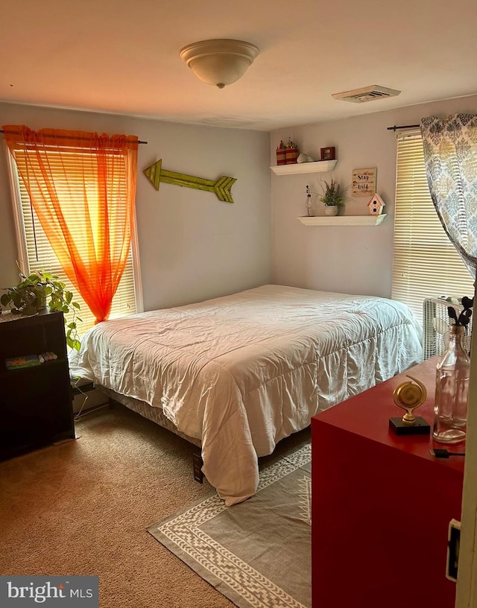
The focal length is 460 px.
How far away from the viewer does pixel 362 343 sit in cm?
331

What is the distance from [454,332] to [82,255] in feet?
9.31

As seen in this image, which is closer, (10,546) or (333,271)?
(10,546)

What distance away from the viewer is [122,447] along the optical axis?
310 centimetres

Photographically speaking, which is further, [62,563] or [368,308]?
[368,308]

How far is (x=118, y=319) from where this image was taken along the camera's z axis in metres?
3.57

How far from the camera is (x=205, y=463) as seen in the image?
2451 millimetres

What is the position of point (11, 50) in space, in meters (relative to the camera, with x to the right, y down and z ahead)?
(-0.99, -1.10, 2.02)

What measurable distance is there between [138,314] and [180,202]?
3.44ft

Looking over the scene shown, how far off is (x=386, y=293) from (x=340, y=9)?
271 centimetres

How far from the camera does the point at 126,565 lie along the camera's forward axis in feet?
6.73

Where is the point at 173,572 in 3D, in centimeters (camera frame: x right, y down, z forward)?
(-28, 116, 201)

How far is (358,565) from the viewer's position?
1.30 meters

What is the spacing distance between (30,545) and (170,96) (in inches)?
104

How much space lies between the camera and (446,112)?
134 inches

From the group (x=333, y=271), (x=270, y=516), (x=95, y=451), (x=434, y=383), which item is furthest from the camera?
(x=333, y=271)

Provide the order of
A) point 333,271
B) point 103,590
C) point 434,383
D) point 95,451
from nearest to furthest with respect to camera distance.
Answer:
point 434,383 < point 103,590 < point 95,451 < point 333,271

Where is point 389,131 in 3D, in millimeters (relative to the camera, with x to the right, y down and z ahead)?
(1227, -1402, 3775)

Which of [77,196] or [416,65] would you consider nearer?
[416,65]

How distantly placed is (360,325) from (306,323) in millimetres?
398

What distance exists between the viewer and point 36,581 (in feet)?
6.44

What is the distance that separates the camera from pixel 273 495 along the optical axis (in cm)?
251

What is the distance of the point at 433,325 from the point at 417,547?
90.9 inches
